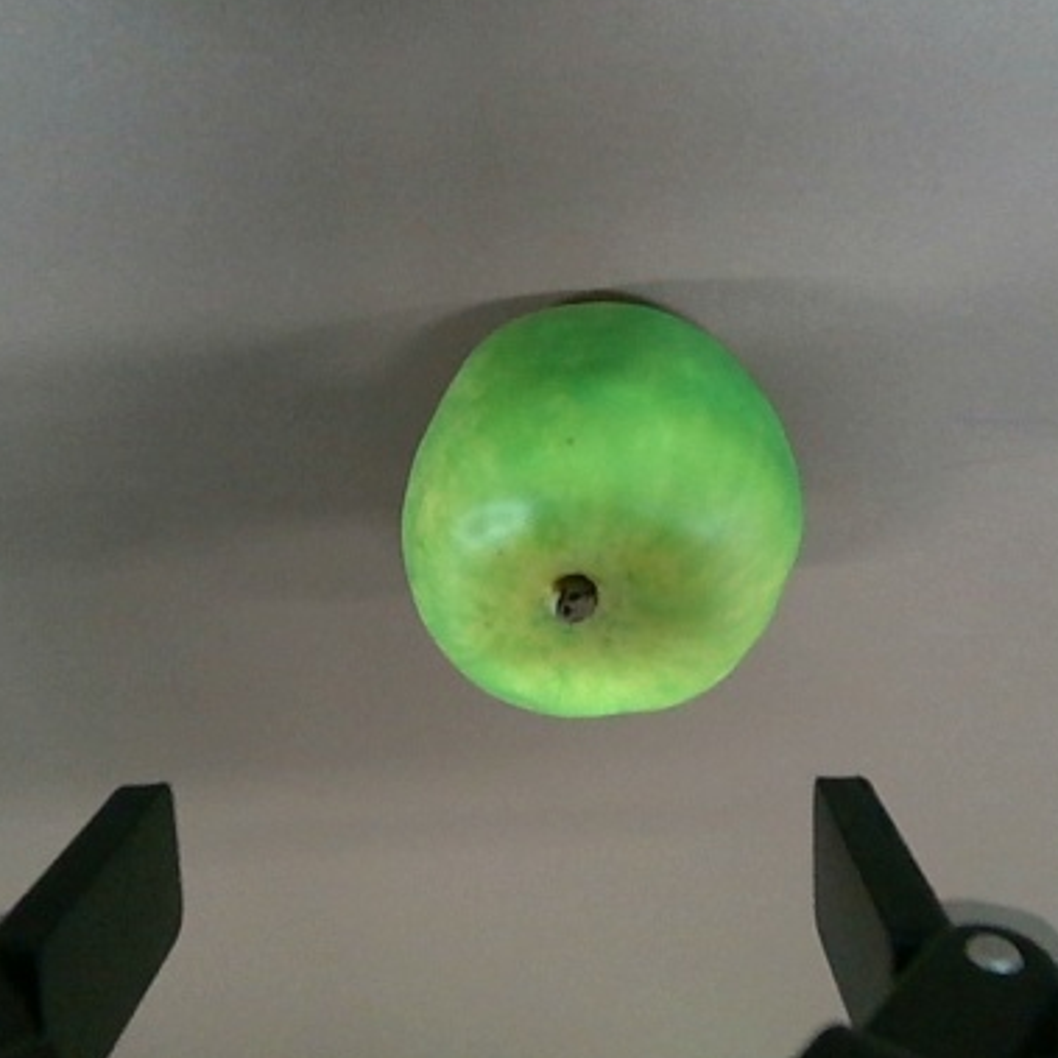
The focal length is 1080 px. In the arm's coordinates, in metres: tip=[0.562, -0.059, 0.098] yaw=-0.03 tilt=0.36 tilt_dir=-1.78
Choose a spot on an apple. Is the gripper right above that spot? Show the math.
Apple: at (601, 509)
Spot straight below the gripper: (520, 632)
Error right in the picture ≈ 0.014 m
Error up in the picture ≈ 0.024 m
Picture right, in the arm's axes = (cos(yaw), sin(yaw)) = (cos(-0.03), sin(-0.03)) = (1.000, -0.030)
Picture up, in the arm's axes = (-sin(yaw), cos(yaw)) = (0.030, 1.000)
Move = error right · picture right + error up · picture up = 0.014 · (1.000, -0.030) + 0.024 · (0.030, 1.000) = (0.015, 0.024) m
Goal = tip + move = (0.562, -0.059) + (0.015, 0.024) = (0.577, -0.035) m
Distance to move = √(0.015² + 0.024²) = 0.028 m
Lined up (within 0.02 m)? 0.028 ≥ 0.02, so no
